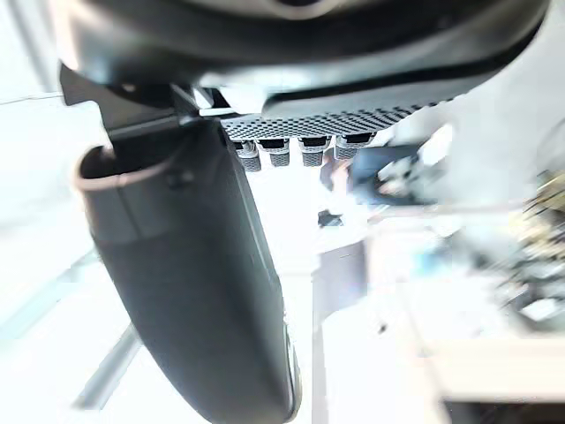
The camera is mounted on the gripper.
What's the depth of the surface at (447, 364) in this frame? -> Around 54.7 cm.
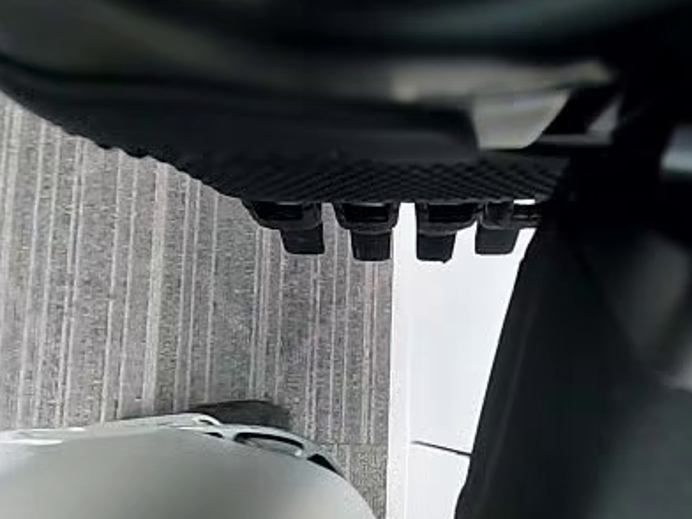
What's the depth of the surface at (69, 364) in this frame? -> Around 61.7 cm.
